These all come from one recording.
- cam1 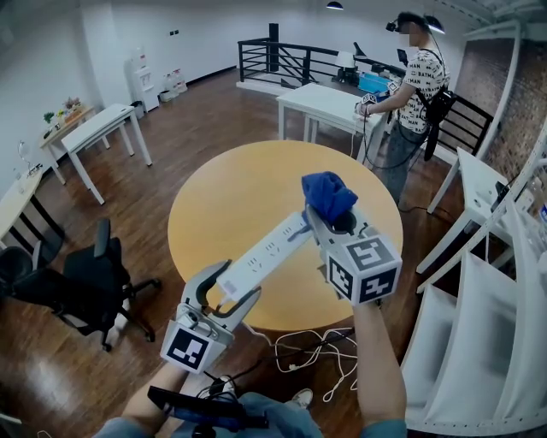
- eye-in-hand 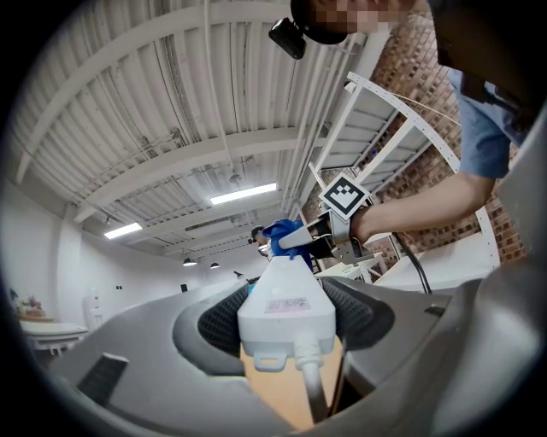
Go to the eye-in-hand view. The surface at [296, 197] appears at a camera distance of 3.61 m.
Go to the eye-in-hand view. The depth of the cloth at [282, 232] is 0.26 m.
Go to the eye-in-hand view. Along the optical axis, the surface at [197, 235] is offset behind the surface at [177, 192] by 1.35 m.
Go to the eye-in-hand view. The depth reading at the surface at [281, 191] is 3.44 m.
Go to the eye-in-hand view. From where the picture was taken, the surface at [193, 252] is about 4.24 m away.
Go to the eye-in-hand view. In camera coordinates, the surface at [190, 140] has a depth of 1.46 m.
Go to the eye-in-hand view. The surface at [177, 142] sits 1.39 m from the camera.
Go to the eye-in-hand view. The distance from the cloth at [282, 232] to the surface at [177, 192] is 2.87 m.
